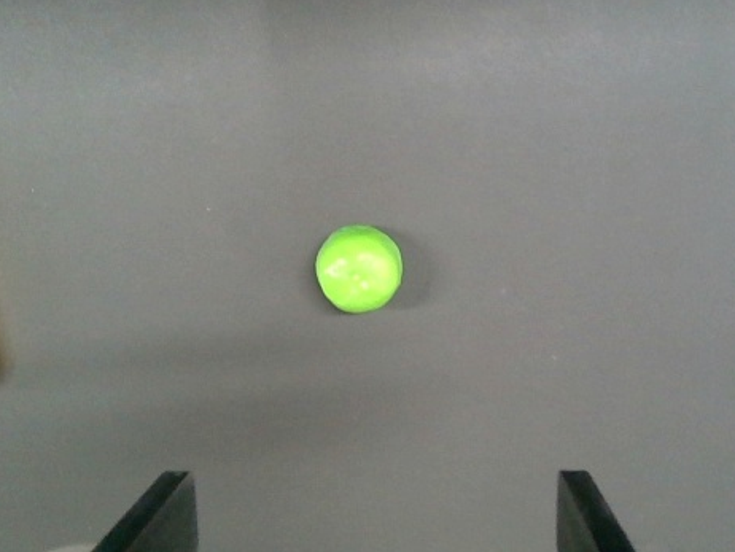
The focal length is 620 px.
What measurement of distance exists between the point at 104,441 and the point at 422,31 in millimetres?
514

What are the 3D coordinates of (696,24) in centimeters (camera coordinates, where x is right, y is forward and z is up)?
(29.9, 53.9, 22.9)

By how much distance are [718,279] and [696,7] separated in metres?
0.257

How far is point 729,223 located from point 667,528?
0.333 metres

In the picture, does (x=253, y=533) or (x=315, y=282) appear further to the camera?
(x=253, y=533)

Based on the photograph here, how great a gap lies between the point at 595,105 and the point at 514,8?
115 mm

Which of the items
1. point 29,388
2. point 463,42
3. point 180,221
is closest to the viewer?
point 463,42

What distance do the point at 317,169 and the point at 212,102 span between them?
0.368 feet

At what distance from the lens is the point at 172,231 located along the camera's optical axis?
598 mm

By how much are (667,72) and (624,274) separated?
192 mm

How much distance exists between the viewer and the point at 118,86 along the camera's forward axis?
572mm

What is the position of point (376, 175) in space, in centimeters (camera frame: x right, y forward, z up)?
(0.9, 57.9, 9.4)

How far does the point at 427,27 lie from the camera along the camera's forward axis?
0.550m

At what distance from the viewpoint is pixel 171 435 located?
642mm

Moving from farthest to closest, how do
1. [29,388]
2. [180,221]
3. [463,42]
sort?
1. [29,388]
2. [180,221]
3. [463,42]

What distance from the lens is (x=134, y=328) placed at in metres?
0.620

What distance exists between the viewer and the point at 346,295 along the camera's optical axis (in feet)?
1.756

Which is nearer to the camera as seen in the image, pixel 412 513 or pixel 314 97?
pixel 314 97

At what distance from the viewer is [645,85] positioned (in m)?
0.552

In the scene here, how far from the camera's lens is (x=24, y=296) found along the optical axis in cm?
61.8

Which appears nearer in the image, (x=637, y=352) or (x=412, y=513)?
(x=637, y=352)

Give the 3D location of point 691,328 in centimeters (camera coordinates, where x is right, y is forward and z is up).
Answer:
(32.5, 59.7, -5.3)

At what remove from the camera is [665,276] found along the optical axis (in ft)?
1.926
